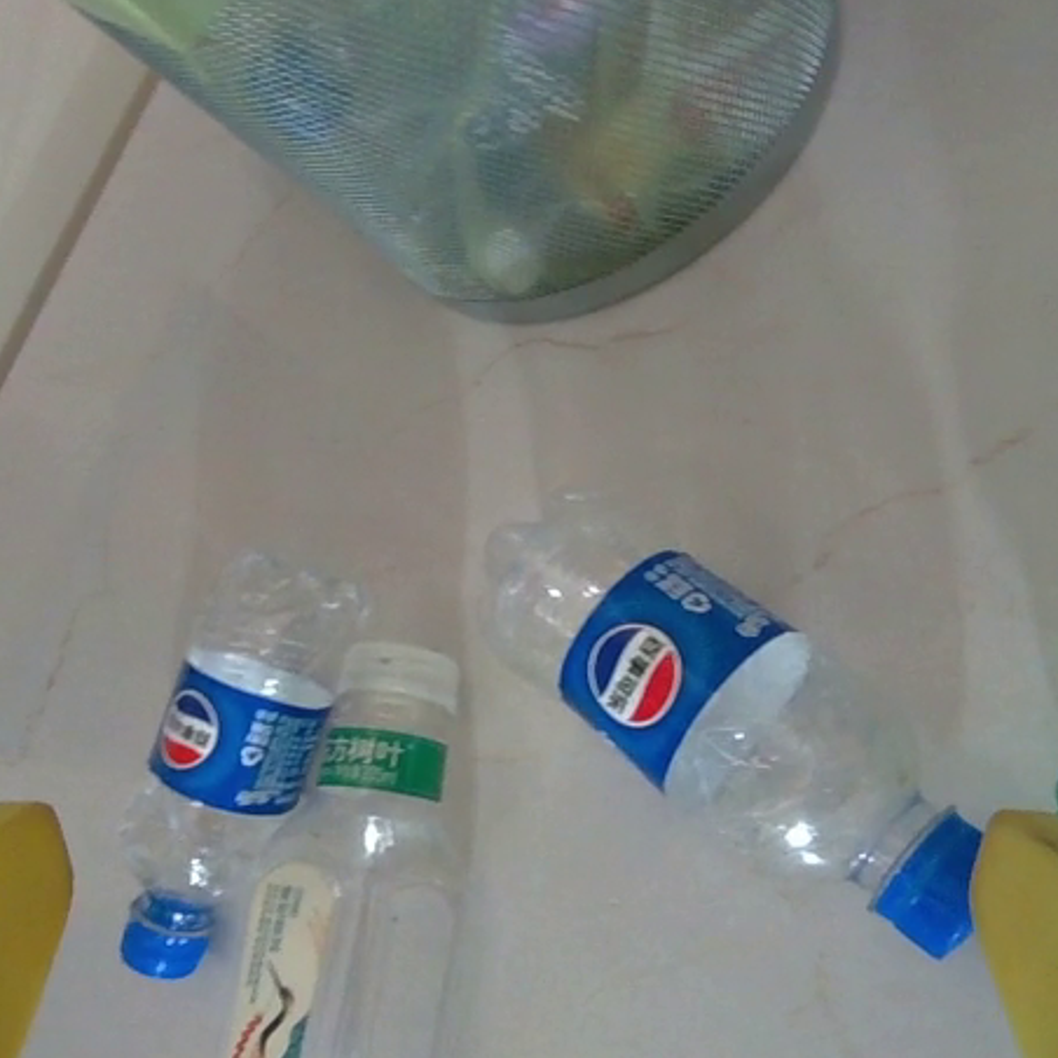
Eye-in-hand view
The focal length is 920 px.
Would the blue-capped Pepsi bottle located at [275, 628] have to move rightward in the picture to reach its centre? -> Yes
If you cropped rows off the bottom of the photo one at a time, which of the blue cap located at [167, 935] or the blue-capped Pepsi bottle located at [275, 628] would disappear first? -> The blue cap
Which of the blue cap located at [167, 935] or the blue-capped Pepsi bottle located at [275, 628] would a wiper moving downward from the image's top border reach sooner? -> The blue-capped Pepsi bottle
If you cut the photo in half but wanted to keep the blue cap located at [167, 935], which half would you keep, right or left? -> Left
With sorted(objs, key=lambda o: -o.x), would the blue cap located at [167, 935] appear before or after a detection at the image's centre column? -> After
